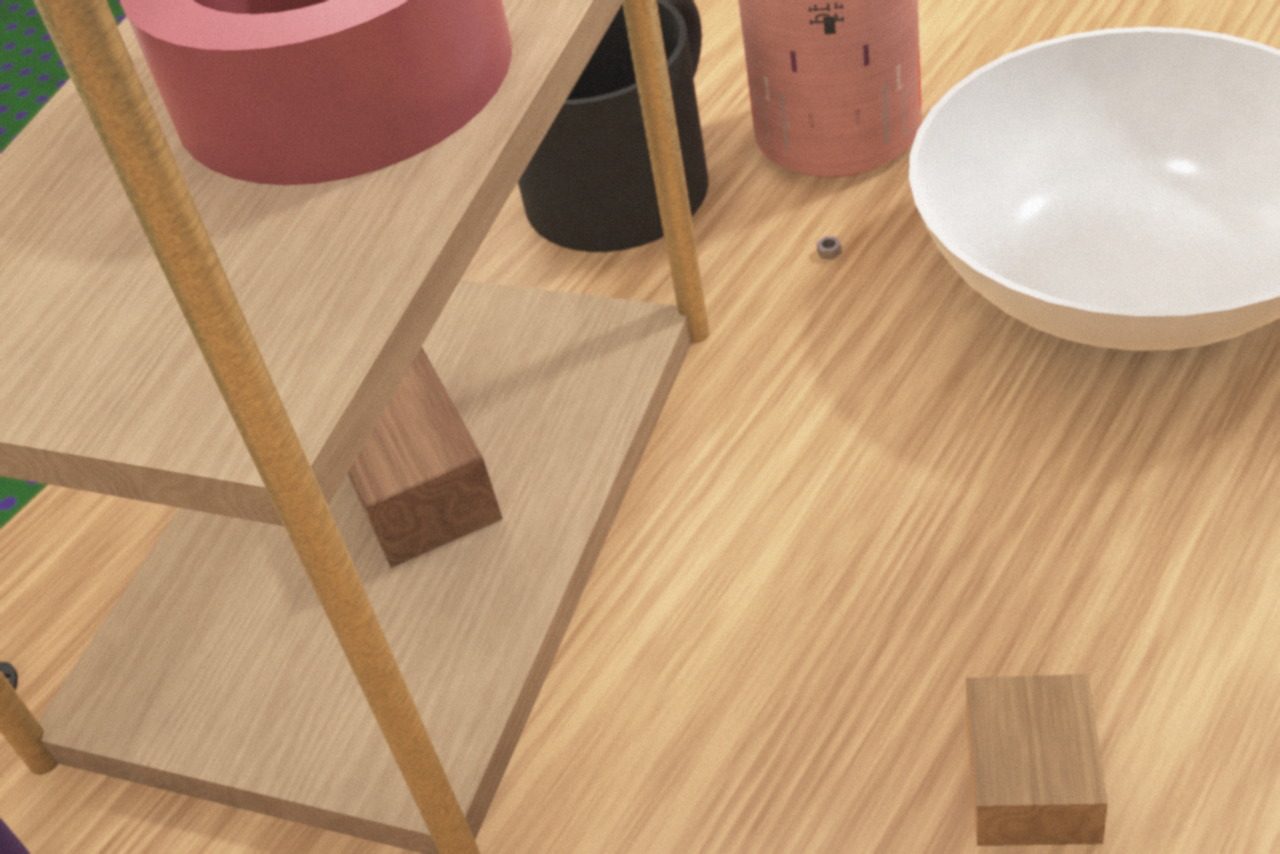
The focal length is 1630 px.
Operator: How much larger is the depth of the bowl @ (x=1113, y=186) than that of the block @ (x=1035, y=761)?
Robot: 8.2 inches.
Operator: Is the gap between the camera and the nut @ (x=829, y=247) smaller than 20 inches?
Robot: No.
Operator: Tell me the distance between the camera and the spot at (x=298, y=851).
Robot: 21.5 inches.
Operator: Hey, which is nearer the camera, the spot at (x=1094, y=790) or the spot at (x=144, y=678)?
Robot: The spot at (x=1094, y=790).
